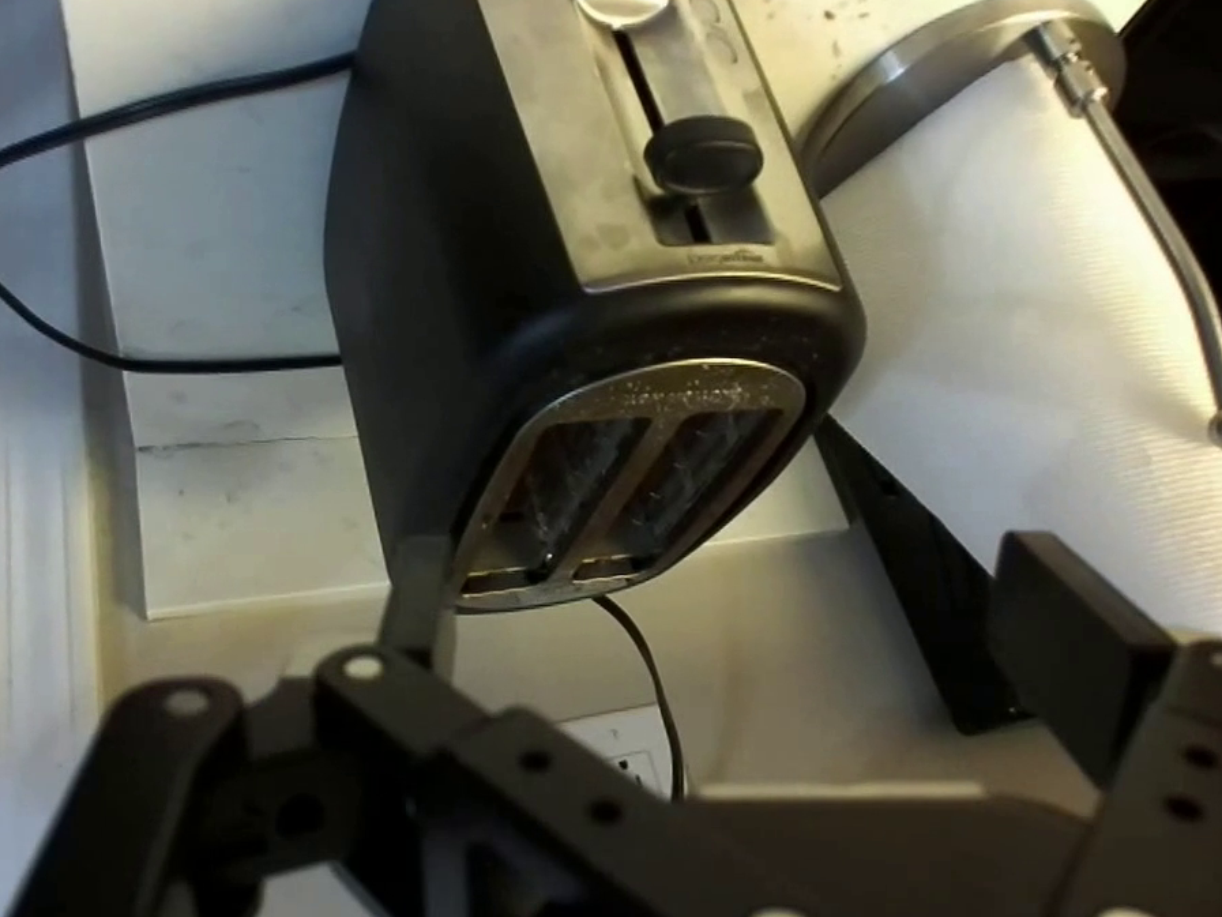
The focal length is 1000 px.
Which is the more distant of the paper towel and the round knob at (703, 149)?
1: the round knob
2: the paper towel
2

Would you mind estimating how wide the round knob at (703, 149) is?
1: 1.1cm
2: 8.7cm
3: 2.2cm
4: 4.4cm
3

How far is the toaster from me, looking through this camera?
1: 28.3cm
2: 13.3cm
1

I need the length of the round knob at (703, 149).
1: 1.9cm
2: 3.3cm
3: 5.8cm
2

